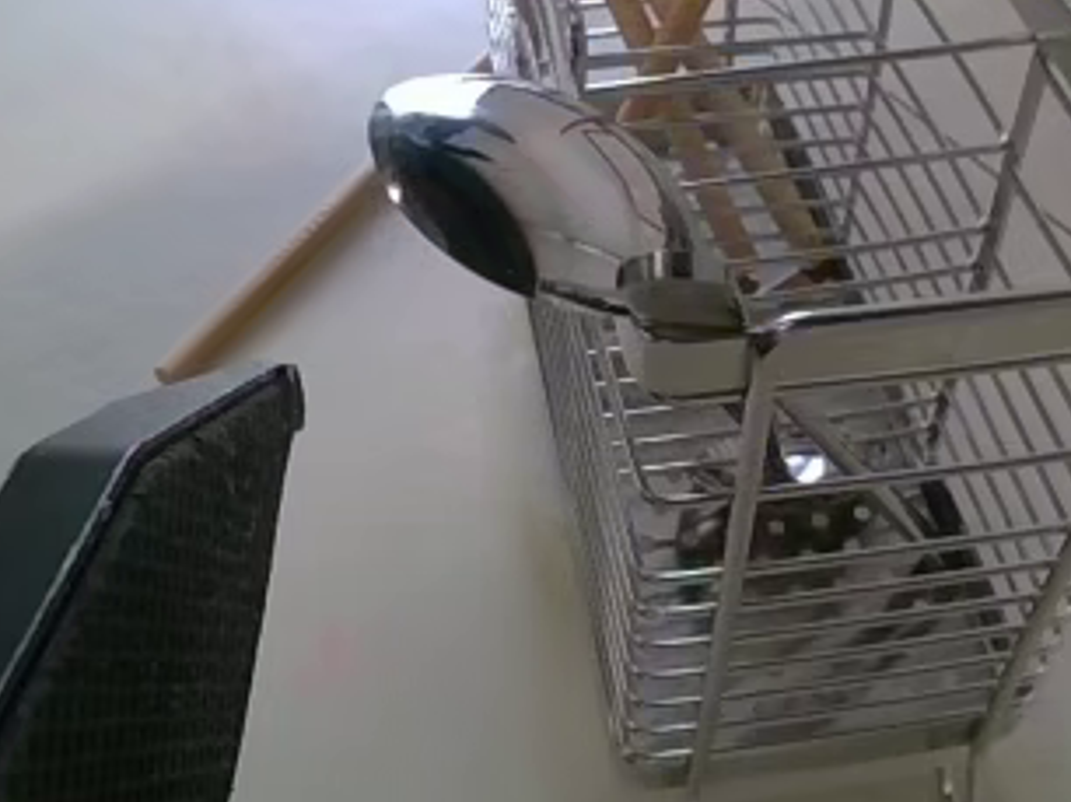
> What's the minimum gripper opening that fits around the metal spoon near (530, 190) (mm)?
25 mm, roughly.
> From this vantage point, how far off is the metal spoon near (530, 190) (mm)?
Approximately 172 mm.
